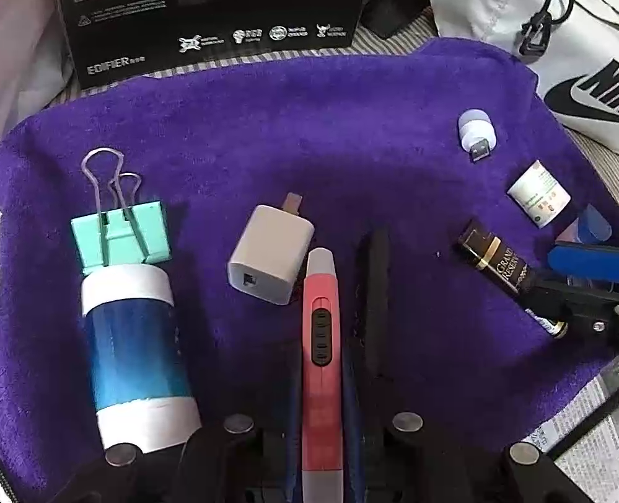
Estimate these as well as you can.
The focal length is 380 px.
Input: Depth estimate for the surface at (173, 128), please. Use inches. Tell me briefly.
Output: The surface at (173, 128) sits about 7.2 inches away.
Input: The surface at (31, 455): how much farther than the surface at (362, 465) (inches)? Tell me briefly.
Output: by 0.8 inches
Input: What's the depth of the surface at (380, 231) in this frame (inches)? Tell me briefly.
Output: It's roughly 6.3 inches from the lens.
